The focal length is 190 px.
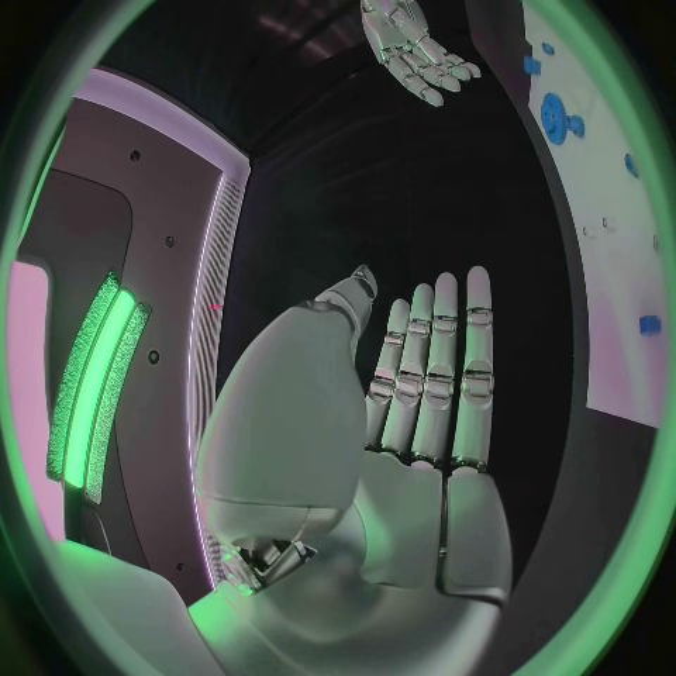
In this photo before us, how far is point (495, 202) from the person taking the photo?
1.485 ft

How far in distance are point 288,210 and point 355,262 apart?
1.951 ft

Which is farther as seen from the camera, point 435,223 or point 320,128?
point 320,128

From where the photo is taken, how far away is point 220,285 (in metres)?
1.297

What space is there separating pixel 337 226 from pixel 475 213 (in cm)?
55.9

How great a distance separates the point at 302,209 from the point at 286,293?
38.8cm

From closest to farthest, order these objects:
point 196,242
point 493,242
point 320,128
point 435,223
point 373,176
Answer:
point 493,242, point 435,223, point 373,176, point 320,128, point 196,242

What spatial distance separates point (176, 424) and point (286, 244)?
133.3cm

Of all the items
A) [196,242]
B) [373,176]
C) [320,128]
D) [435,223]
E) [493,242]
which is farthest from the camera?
[196,242]

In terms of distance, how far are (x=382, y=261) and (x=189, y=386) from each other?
148.2 cm

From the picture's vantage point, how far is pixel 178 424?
105.9 centimetres

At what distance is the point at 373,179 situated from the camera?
709mm

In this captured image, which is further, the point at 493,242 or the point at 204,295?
the point at 204,295

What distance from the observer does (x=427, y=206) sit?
0.583m

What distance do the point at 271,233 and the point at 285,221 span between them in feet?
0.424

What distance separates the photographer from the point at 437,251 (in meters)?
0.560

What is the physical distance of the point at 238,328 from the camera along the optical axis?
1175 millimetres

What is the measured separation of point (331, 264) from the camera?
790 mm

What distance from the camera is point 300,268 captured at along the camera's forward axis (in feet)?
2.927

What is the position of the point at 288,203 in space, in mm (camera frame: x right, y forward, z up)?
(-325, 1016, 651)

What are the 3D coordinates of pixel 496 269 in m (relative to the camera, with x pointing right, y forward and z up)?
(0.471, 0.454, 0.167)

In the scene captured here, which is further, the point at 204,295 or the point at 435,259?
the point at 204,295

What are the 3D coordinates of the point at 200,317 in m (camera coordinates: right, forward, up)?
(-1.067, 1.204, 0.124)
